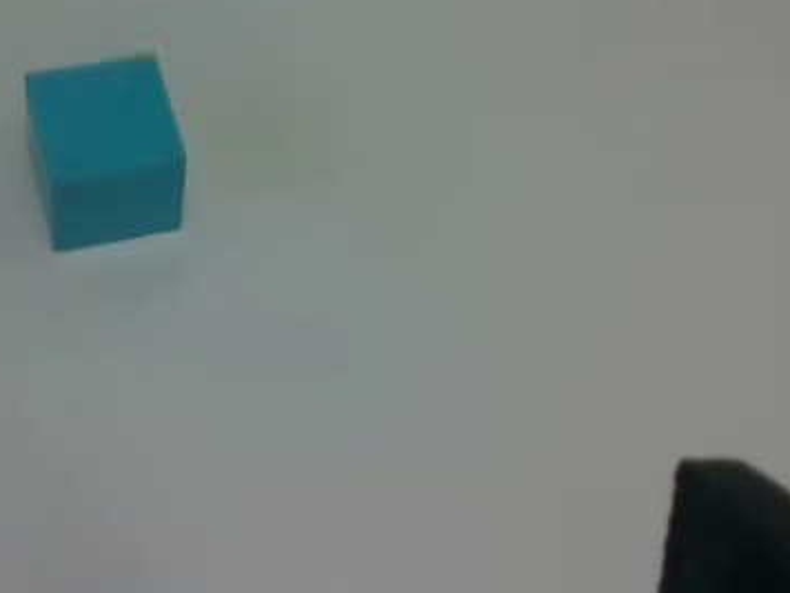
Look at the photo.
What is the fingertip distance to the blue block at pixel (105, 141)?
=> The gap is 25.1 centimetres.
